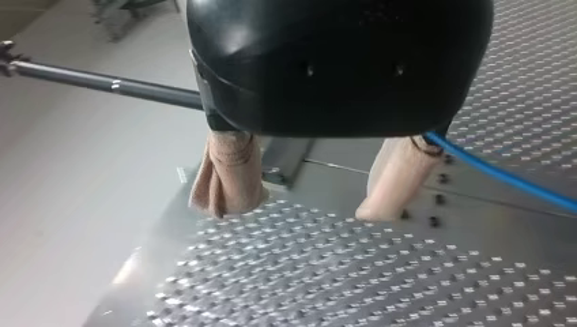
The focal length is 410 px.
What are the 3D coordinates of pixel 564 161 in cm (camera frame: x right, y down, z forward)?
(29.4, -1.6, 45.0)

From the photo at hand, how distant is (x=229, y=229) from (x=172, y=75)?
1.511 m

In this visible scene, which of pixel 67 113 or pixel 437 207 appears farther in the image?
pixel 67 113

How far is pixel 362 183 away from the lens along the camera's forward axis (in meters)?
0.463

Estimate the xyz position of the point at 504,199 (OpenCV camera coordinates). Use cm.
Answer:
(21.6, 2.4, 42.5)

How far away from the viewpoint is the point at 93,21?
2229mm

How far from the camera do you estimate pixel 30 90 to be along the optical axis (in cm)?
193.6

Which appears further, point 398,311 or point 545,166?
point 545,166

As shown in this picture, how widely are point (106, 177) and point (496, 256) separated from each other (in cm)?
140.7

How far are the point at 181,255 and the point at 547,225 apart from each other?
0.364 metres

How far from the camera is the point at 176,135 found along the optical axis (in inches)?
63.50

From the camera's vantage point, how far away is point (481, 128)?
19.57 inches

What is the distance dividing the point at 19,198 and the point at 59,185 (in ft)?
0.469

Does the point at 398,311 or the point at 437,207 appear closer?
the point at 398,311

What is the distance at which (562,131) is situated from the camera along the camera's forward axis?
1.570 ft

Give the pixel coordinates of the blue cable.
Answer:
(502, 177)

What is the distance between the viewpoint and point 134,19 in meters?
2.186

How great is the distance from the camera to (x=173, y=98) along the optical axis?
668mm
